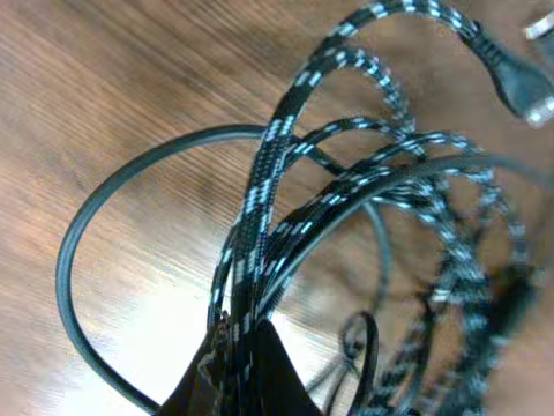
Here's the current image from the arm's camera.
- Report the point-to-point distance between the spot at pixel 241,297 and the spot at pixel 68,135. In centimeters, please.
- Close to 9.5 centimeters.
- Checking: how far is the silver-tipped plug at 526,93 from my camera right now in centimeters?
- Depth: 18.2 centimeters.
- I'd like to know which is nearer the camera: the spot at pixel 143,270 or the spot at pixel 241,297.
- the spot at pixel 241,297
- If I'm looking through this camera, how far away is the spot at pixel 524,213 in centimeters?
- That's 23.1 centimeters.
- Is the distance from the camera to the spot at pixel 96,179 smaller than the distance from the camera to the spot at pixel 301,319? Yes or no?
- yes
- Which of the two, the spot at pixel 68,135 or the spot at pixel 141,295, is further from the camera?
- the spot at pixel 141,295
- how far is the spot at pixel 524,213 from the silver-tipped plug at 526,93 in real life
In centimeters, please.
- Around 8.0 centimeters, point to point.
